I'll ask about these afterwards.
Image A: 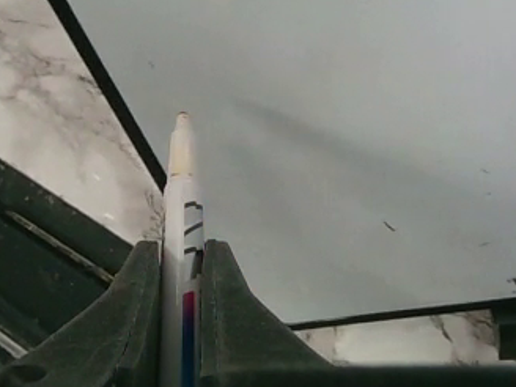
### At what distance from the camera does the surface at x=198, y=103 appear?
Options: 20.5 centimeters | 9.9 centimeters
20.5 centimeters

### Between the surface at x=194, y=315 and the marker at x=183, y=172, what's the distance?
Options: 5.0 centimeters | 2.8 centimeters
5.0 centimeters

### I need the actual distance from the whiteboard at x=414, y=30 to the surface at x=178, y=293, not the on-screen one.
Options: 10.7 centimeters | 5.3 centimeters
10.7 centimeters

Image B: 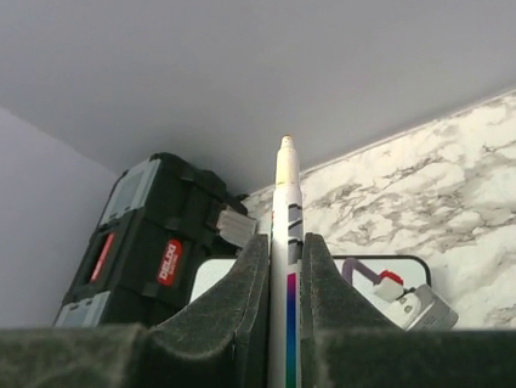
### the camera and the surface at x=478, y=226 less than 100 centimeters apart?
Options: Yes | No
Yes

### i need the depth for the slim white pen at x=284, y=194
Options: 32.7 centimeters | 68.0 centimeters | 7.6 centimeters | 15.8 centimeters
15.8 centimeters

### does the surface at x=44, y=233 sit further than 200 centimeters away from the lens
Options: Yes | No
No

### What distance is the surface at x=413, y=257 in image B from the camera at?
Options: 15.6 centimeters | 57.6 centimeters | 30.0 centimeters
57.6 centimeters

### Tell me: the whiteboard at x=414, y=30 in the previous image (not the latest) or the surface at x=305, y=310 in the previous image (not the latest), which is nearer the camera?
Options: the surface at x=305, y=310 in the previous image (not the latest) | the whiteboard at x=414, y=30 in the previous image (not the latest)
the whiteboard at x=414, y=30 in the previous image (not the latest)

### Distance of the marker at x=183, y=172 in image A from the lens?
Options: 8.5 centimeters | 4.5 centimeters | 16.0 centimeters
16.0 centimeters

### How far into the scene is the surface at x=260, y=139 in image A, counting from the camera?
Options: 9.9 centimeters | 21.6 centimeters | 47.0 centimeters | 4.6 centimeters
21.6 centimeters

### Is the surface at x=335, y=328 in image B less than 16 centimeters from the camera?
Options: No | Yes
Yes

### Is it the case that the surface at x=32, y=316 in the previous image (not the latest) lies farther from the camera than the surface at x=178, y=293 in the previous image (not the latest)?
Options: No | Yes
Yes

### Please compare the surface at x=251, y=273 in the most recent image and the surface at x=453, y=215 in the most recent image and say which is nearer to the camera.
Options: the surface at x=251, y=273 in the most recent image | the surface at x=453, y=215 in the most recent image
the surface at x=251, y=273 in the most recent image

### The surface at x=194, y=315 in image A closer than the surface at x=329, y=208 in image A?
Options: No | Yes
Yes

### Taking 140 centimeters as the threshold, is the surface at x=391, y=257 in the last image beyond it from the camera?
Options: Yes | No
No

